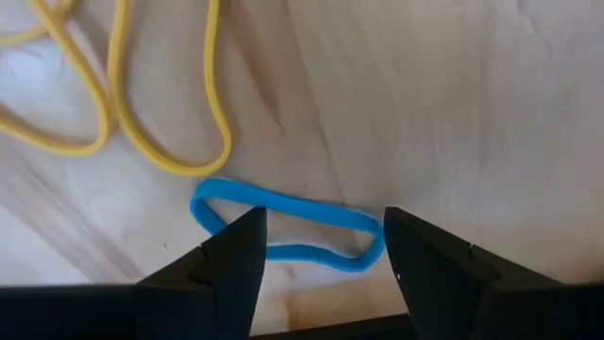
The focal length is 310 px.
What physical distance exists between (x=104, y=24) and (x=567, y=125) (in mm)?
132

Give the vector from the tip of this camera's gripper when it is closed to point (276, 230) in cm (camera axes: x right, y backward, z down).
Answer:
(-2.0, -0.9, 0.6)

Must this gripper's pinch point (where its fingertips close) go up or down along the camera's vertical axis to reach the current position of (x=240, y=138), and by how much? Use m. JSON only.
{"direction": "up", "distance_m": 0.028}

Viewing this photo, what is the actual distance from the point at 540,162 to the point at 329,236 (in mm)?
75

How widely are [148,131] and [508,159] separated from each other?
0.114 m

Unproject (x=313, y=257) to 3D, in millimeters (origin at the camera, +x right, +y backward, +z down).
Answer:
(5, -121, 35)

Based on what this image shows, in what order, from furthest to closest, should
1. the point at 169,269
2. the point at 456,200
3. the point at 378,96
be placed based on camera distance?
the point at 456,200 → the point at 378,96 → the point at 169,269

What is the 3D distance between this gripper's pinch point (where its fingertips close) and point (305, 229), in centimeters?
1.3

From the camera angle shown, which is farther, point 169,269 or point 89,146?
point 89,146

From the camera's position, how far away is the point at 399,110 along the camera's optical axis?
88 mm

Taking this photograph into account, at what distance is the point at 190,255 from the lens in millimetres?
69

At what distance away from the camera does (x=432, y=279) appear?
7.5 cm

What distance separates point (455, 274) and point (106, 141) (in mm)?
103

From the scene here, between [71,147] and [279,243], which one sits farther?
[279,243]

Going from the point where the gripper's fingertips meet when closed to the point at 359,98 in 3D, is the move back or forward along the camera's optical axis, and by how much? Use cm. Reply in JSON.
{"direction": "back", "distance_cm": 2.3}

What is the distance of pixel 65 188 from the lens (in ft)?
0.349

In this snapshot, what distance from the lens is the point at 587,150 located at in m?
0.096

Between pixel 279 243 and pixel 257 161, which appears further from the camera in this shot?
pixel 279 243

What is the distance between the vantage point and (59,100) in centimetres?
8.7

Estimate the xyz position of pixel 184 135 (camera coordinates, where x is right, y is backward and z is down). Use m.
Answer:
(-0.036, -0.094, -0.010)

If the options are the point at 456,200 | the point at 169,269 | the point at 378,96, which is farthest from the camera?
the point at 456,200

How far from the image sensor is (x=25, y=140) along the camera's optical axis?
93 mm

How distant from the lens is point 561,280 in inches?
5.33

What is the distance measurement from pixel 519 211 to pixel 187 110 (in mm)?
120

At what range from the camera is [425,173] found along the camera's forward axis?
10.2 centimetres

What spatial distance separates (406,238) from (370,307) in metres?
0.077

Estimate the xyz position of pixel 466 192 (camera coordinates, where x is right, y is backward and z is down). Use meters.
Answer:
(0.058, -0.107, 0.008)
